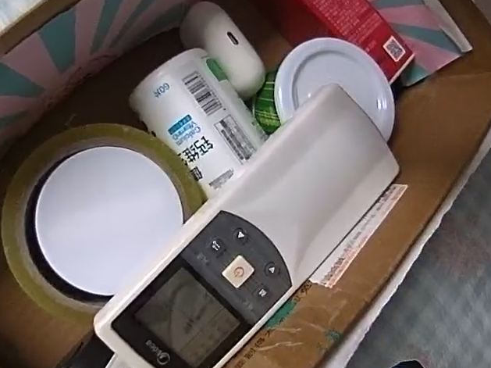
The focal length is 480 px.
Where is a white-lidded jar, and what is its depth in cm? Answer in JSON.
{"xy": [187, 105], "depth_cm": 21.0}
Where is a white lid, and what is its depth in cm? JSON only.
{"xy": [318, 62], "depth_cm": 20.9}
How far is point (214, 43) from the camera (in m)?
0.23
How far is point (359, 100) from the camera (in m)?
0.21
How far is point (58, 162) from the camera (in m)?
0.21
